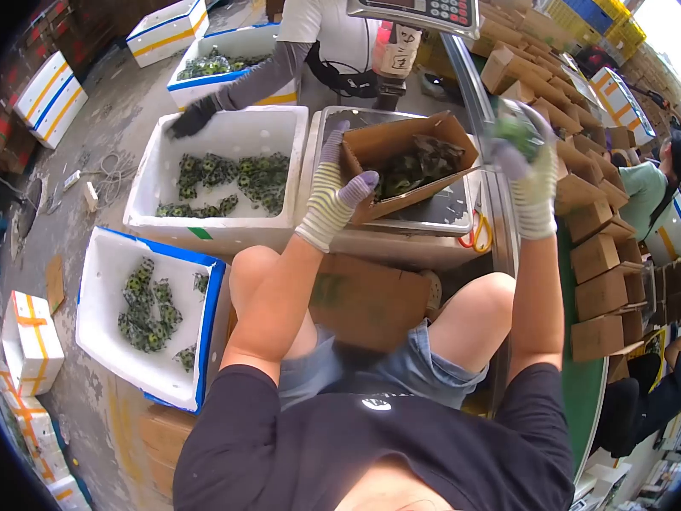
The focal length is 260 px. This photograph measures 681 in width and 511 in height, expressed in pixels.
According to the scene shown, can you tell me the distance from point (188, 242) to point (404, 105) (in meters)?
1.105

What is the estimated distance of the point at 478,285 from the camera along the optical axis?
16.89 inches

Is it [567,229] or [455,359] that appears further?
[567,229]

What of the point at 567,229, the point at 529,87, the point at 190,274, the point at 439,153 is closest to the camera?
the point at 439,153

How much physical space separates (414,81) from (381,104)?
0.767 metres

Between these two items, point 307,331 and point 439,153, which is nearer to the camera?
point 439,153

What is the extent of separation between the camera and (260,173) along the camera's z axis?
0.842 meters

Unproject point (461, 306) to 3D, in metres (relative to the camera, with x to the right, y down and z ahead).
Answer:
(0.220, 0.096, 0.436)

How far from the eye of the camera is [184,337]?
28.85 inches

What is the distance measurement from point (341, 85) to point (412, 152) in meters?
0.531

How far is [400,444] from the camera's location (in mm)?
199

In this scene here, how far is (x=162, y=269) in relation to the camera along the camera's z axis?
0.761 meters

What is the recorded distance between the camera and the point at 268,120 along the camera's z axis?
668 millimetres

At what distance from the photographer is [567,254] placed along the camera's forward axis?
558 mm

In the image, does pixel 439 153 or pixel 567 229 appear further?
pixel 567 229

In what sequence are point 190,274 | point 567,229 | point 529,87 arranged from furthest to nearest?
point 190,274
point 567,229
point 529,87

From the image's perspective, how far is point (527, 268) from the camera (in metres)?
0.273

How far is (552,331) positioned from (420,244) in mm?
387

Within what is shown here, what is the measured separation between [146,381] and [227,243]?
1.462 feet

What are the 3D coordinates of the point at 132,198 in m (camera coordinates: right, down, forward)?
(-0.569, -0.144, 0.529)

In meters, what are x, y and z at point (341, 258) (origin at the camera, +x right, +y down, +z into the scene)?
(0.002, 0.007, 0.706)

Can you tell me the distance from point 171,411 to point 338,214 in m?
0.637

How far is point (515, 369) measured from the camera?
0.281 m
